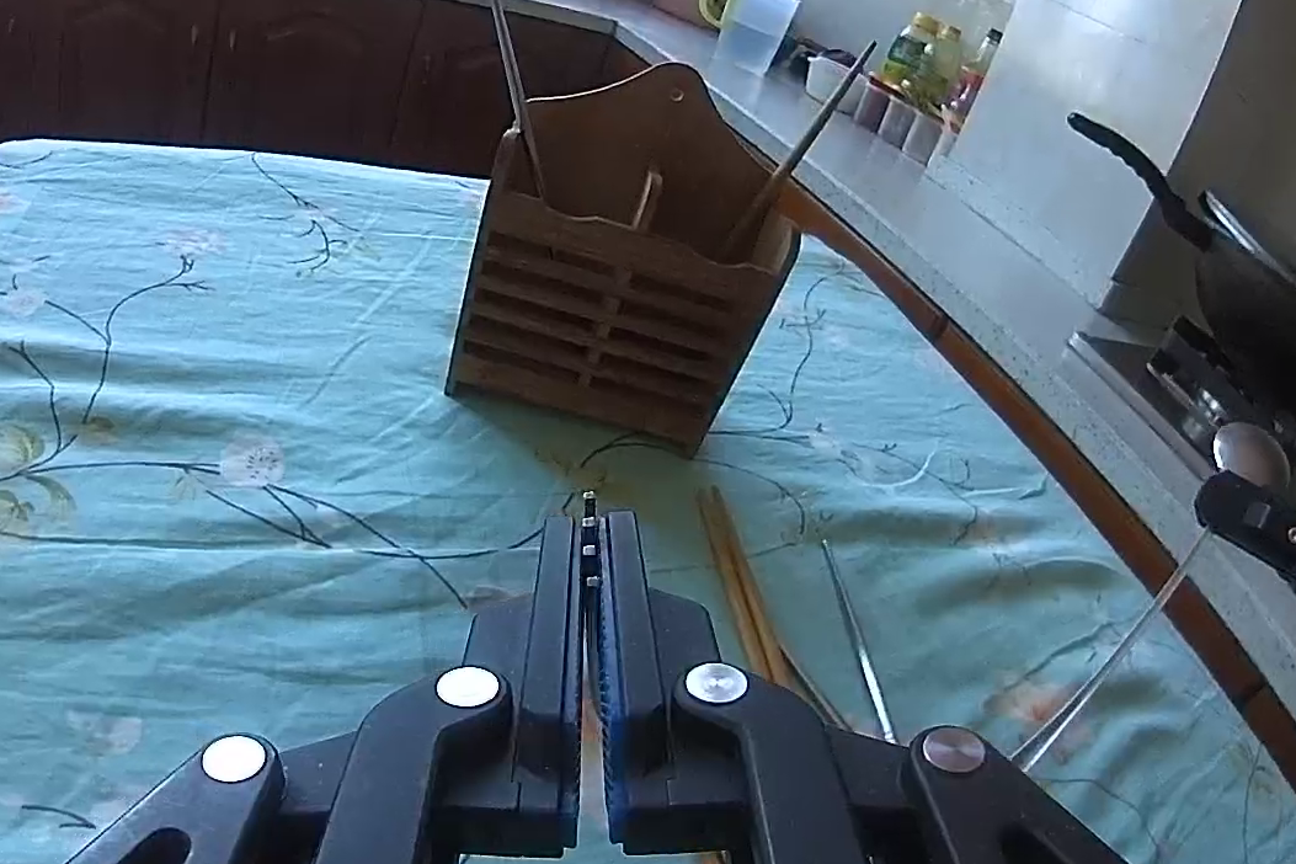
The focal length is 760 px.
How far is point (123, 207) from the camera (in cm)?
42.8
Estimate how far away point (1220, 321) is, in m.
0.574
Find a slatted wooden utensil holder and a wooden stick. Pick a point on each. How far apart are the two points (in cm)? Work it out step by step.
Slatted wooden utensil holder: at (602, 308), depth ≈ 36.4 cm
Wooden stick: at (766, 197), depth ≈ 38.6 cm
Gap in the image plane ≈ 10.5 cm
Depth gap = 38.6 - 36.4 = 2.2 cm
Total distance = √(gap in the image plane² + depth gap²) = √(10.5² + 2.2²) = 10.7 cm
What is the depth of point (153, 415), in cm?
30.2
